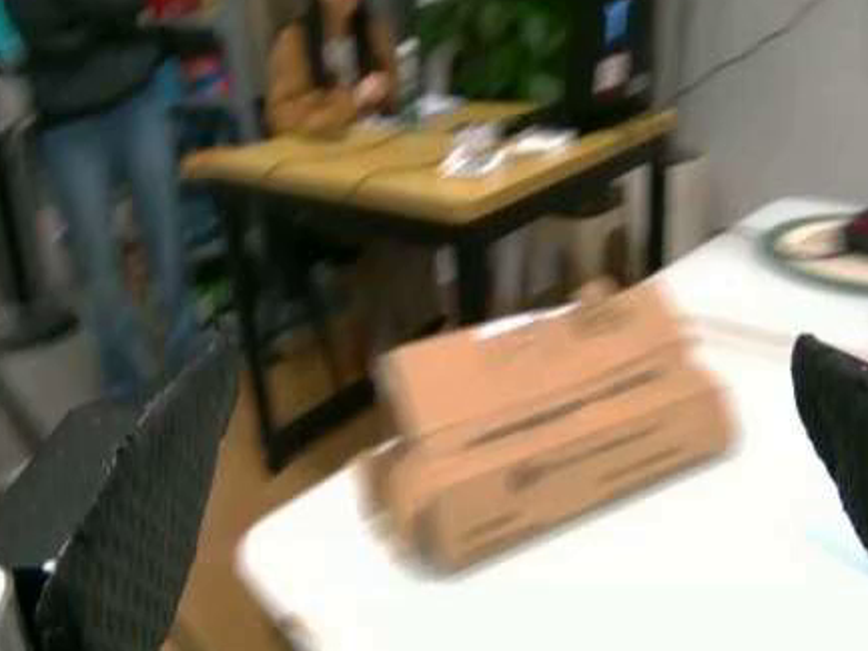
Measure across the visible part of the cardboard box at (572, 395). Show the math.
Actual size ≈ 22.3 cm
Opposite edges: (374, 482), (686, 346)
Size in the image = sqrt((686 - 374)^2 + (482 - 346)^2) = 340 px
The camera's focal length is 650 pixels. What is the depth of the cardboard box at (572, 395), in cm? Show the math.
Depth = focal length * actual size / size in the image = 650 * 22.3 / 340 = 42.6 cm
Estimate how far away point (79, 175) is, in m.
2.093
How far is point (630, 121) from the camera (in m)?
1.599
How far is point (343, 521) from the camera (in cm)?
41.0
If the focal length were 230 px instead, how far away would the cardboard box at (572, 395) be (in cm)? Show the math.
Depth = focal length * actual size / size in the image = 230 * 22.3 / 340 = 15.1 cm
